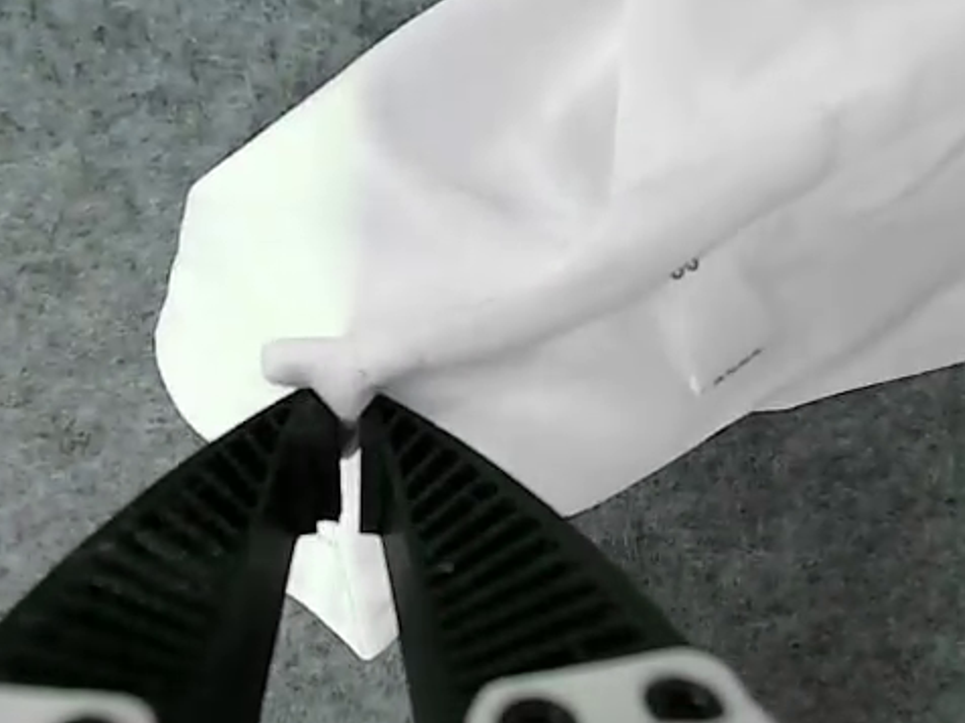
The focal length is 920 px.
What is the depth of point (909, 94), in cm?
14.1
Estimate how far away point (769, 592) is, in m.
0.19
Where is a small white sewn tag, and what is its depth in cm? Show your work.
Location: (718, 327)
Endpoints: (670, 349), (750, 290)
Size in pixels = sqrt((750 - 670)**2 + (349 - 290)**2) = 99 px
Physical size ~ 1.6 cm
Distance = focal length * physical size / size in pixels = 920 * 1.6 / 99 = 14.9 cm
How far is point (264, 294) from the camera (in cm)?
15.7
